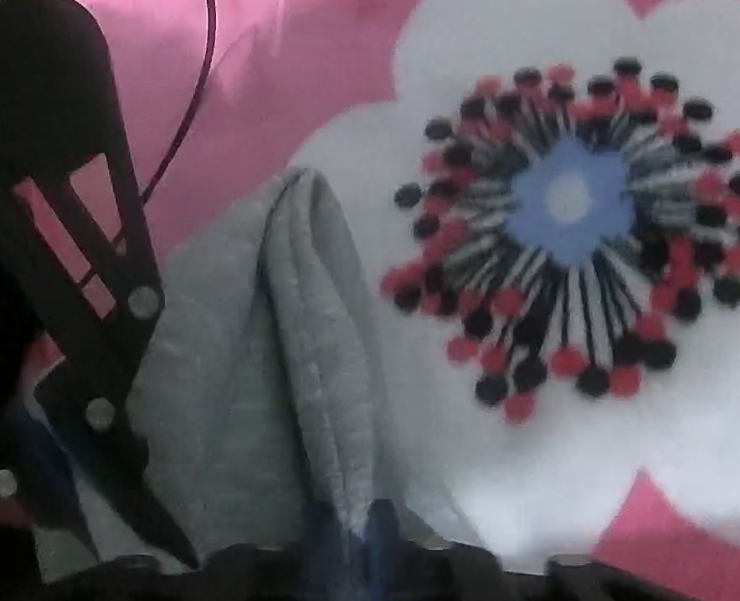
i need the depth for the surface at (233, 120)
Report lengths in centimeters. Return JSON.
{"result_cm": 25.5}

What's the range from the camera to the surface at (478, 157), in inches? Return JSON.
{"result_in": 7.7}

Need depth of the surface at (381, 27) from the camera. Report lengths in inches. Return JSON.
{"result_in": 9.2}

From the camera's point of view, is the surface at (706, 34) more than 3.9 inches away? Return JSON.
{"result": true}

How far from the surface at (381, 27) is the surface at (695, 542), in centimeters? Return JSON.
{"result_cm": 21.1}

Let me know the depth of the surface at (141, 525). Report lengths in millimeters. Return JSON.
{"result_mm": 125}

